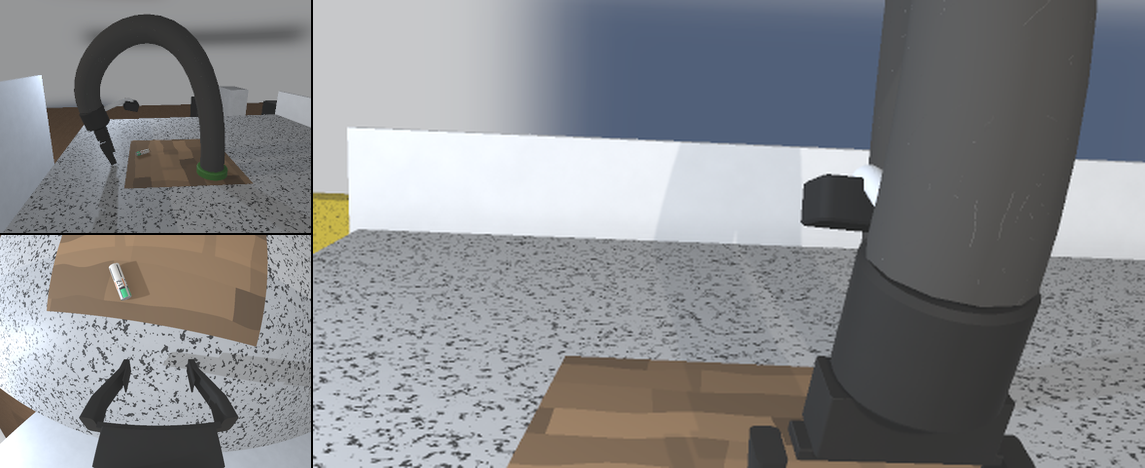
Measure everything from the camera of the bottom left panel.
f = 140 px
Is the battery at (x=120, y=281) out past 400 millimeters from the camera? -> No
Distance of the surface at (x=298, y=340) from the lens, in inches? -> It's 6.4 inches away.
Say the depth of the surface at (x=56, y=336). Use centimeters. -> I'd say 19.7 centimeters.
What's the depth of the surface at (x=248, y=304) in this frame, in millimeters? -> 162 millimeters or so.
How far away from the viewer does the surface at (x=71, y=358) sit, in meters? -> Around 0.204 meters.
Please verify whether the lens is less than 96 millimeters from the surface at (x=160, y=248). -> No
